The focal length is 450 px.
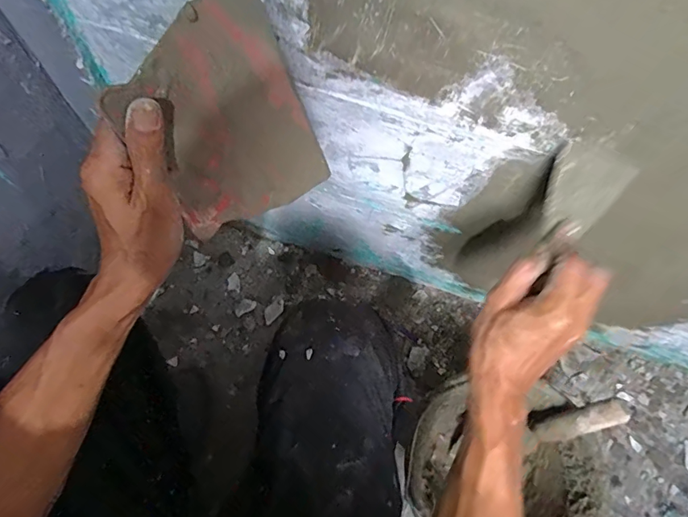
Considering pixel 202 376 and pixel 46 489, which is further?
pixel 202 376

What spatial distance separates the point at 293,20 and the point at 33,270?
17.59 inches

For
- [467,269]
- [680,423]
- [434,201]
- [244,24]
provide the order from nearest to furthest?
[244,24] → [434,201] → [467,269] → [680,423]

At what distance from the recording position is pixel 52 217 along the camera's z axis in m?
0.557

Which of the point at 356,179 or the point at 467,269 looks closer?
the point at 356,179

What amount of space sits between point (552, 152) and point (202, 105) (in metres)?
0.321

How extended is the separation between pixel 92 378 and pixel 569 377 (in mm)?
794

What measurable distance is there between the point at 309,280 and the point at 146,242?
1.807 ft

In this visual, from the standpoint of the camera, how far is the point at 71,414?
33.2 centimetres

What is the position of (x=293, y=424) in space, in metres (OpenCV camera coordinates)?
(-0.050, 0.159, 0.430)

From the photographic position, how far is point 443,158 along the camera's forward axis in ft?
1.627

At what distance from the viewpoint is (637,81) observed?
0.346 meters

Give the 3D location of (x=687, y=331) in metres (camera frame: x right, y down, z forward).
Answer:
(0.510, 0.108, 0.710)

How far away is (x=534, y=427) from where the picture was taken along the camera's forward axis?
68.1cm

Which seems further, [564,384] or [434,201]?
[564,384]

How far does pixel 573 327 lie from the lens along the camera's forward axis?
15.40 inches

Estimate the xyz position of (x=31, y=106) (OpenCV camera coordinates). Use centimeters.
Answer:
(-36.9, -17.9, 50.2)

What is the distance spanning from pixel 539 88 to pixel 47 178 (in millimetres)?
564

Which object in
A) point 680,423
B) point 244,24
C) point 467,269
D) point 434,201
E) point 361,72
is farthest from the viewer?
point 680,423

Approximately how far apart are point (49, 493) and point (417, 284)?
2.228ft

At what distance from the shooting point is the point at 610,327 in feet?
2.596

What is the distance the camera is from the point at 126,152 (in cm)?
29.8

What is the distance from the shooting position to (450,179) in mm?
528
